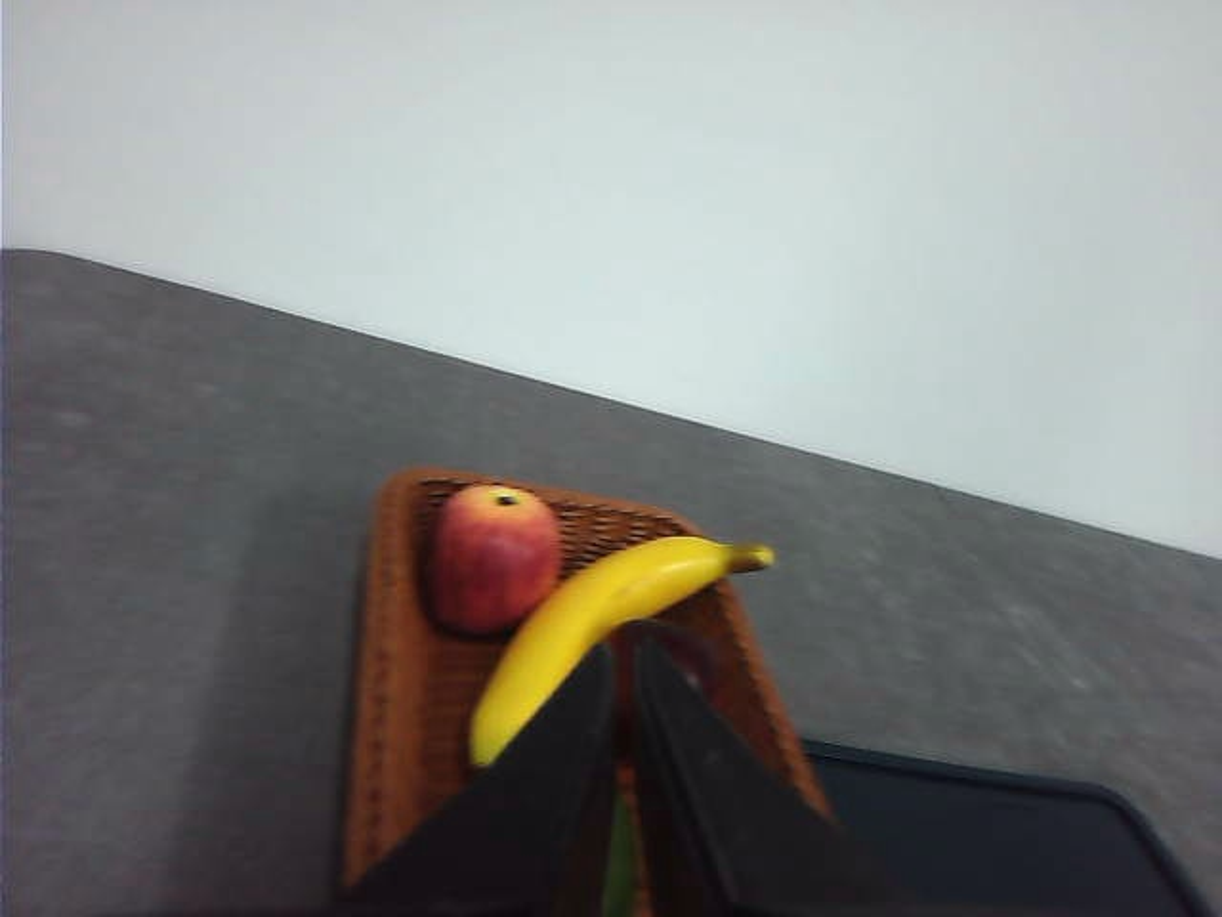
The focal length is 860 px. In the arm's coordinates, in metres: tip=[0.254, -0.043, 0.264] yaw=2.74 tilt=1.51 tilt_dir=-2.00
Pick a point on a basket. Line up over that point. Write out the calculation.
Basket: pixel (392, 726)
Spot straight below the gripper: below the picture
Offset right in the picture: about -0.036 m
Offset up in the picture: about 0.160 m
Picture right, in the arm's axes = (cos(yaw), sin(yaw)) = (cos(2.74), sin(2.74)) = (-0.920, 0.391)
Picture up, in the arm's axes = (-sin(yaw), cos(yaw)) = (-0.391, -0.920)
Move = offset right * picture right + offset up * picture up = -0.036 * (-0.920, 0.391) + 0.160 * (-0.391, -0.920) = (-0.029, -0.161) m
New position = tip + move = (0.254, -0.043) + (-0.029, -0.161) = (0.225, -0.204) m
Distance to move = sqrt((-0.029)^2 + (-0.161)^2) = 0.164 m
Already lined up (within 0.02 m)? 0.164 >= 0.02, so no
